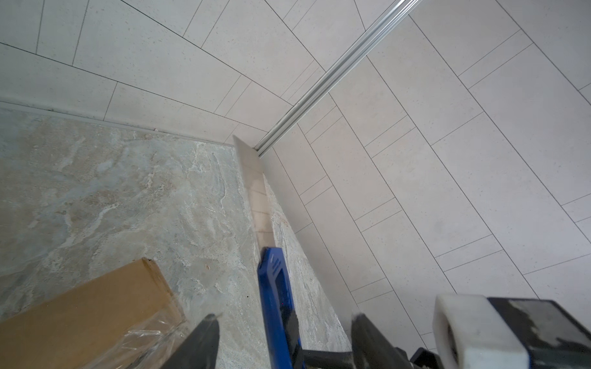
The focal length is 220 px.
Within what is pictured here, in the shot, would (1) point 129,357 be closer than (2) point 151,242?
Yes

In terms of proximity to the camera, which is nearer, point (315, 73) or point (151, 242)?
point (151, 242)

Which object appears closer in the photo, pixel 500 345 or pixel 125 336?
pixel 500 345

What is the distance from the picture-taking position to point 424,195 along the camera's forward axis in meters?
0.585

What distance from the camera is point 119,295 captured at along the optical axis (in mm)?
154

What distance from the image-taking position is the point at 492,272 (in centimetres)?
51.9

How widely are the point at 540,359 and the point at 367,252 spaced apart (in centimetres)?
60.5

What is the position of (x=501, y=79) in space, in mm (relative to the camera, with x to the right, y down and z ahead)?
(446, -211, 514)

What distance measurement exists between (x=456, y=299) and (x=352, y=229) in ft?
1.911

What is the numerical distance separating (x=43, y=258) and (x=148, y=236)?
121mm

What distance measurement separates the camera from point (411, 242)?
1.961 ft

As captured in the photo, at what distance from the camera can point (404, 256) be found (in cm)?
60.5

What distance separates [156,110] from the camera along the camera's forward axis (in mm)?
471

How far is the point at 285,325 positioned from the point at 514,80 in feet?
2.197

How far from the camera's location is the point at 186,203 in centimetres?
43.9

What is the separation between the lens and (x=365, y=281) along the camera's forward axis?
0.654 m

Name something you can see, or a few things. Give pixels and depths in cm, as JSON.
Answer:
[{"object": "blue knife", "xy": [274, 296], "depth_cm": 10.6}]

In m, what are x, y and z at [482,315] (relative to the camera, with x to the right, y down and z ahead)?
(0.081, 0.054, 0.095)
